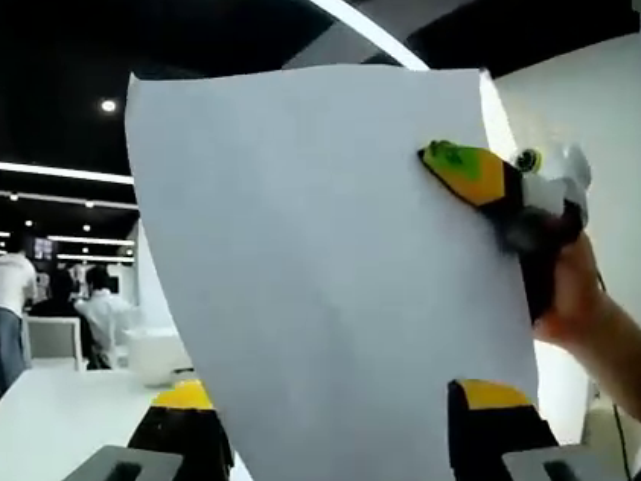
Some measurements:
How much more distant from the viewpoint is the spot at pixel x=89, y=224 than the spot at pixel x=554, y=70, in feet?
10.9 feet
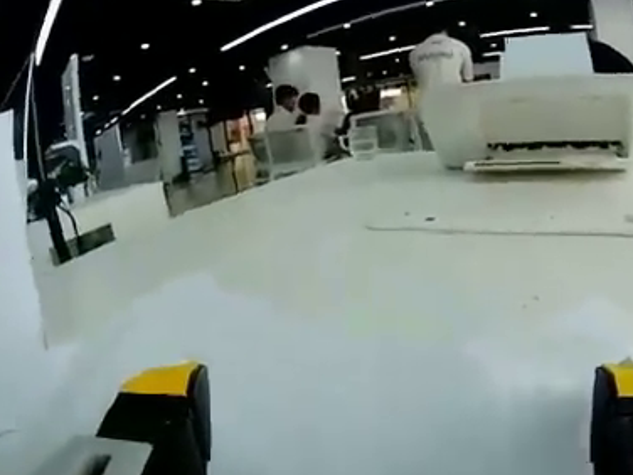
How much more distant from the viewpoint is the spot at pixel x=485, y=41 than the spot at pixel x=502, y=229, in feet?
14.5 feet
